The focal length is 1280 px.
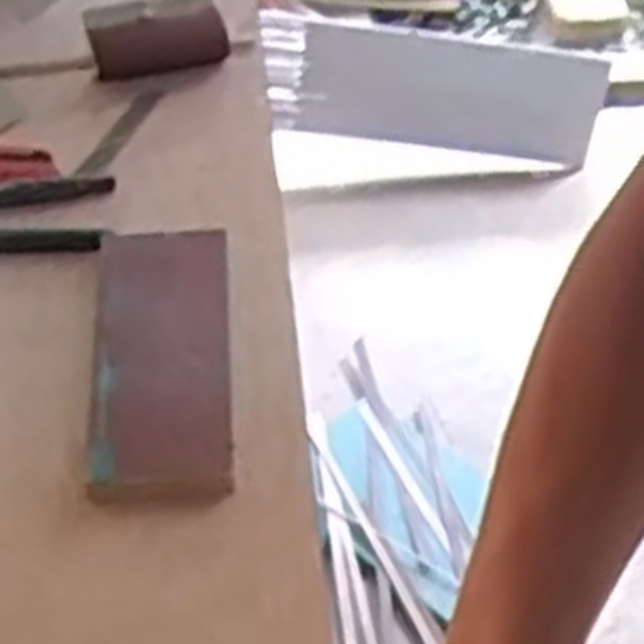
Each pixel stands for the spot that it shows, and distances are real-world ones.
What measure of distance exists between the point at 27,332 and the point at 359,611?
999 mm

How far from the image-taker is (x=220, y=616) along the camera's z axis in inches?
25.74

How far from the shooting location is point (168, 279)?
79.0 centimetres

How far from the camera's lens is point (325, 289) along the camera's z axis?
213.3cm

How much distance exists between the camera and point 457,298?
83.47 inches

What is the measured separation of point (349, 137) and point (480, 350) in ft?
1.73

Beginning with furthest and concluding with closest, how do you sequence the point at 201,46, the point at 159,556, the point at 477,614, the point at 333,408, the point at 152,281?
the point at 333,408
the point at 201,46
the point at 152,281
the point at 159,556
the point at 477,614

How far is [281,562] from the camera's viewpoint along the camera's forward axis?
26.65 inches

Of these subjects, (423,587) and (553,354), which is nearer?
(553,354)

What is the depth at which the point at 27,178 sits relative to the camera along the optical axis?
2.928 feet

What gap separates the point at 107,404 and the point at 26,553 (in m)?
0.09

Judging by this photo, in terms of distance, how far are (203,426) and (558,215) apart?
5.407 ft

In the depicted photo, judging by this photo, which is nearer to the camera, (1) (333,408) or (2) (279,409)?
(2) (279,409)

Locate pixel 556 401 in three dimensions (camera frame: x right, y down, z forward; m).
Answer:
(0.089, 0.030, 0.479)

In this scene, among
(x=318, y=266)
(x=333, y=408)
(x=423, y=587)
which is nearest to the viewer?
(x=423, y=587)

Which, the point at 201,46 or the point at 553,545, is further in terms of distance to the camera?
the point at 201,46

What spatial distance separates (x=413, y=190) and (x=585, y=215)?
320mm

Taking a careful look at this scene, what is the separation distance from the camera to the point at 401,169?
2.41 m

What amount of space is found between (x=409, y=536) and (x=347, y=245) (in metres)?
0.63

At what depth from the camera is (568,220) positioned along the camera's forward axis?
2.29m

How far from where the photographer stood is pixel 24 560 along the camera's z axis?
2.232ft

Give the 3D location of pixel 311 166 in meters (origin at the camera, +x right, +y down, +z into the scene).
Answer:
(-0.018, -0.283, 2.354)

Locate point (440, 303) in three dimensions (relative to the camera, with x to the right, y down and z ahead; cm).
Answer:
(19.6, -3.1, 211.5)
